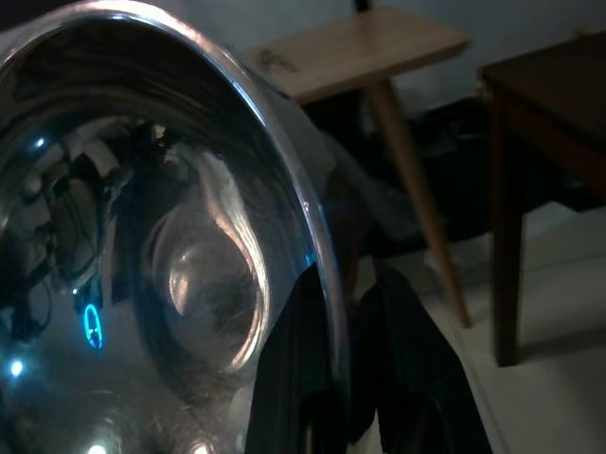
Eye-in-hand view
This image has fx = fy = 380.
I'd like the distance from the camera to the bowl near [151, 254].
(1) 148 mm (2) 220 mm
1
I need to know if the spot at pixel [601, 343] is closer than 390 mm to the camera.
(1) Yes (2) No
2
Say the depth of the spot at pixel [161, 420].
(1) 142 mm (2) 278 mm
1
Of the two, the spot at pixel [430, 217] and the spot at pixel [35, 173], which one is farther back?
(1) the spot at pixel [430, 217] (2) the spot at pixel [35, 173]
1
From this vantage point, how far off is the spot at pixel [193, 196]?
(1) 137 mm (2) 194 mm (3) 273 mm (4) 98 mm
1
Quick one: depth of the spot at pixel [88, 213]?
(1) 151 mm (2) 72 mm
1
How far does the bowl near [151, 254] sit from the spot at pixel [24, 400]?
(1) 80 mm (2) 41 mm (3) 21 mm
1
